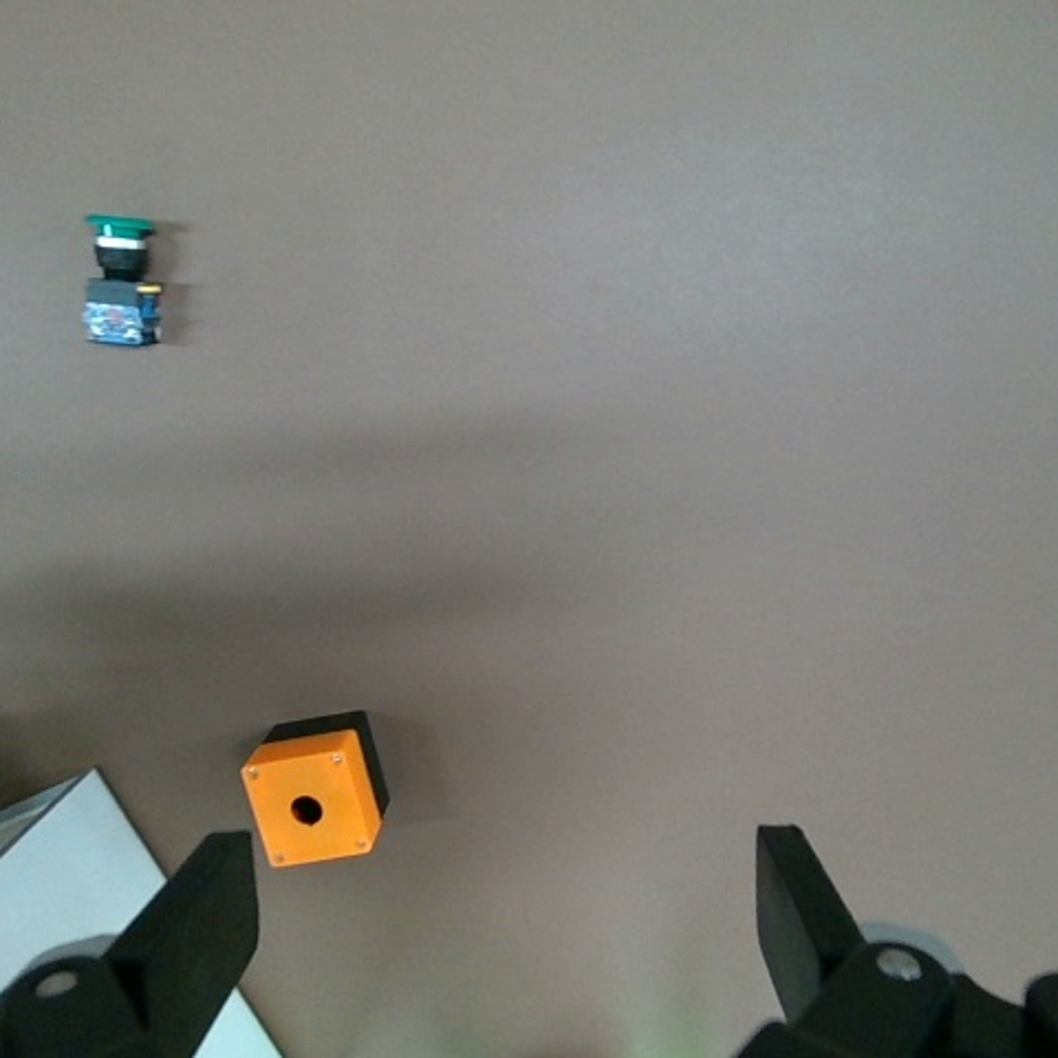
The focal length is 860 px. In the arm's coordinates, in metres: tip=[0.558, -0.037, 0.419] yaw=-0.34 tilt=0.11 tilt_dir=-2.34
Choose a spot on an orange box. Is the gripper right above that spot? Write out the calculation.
Orange box: pixel (316, 783)
Going straight down, the gripper lands at: (570, 483)
Error right in the picture ≈ -0.169 m
Error up in the picture ≈ -0.192 m
Picture right, in the arm's axes = (cos(yaw), sin(yaw)) = (cos(-0.34), sin(-0.34)) = (0.943, -0.333)
Picture up, in the arm's axes = (-sin(yaw), cos(yaw)) = (0.333, 0.943)
Move = error right × picture right + error up × picture up = -0.169 × (0.943, -0.333) + (-0.192) × (0.333, 0.943) = (-0.223, -0.125) m
New position = tip + move = (0.558, -0.037) + (-0.223, -0.125) = (0.335, -0.162) m
Distance to move = √((-0.223)² + (-0.125)²) = 0.256 m
Lined up (within 0.02 m)? 0.256 ≥ 0.02, so no
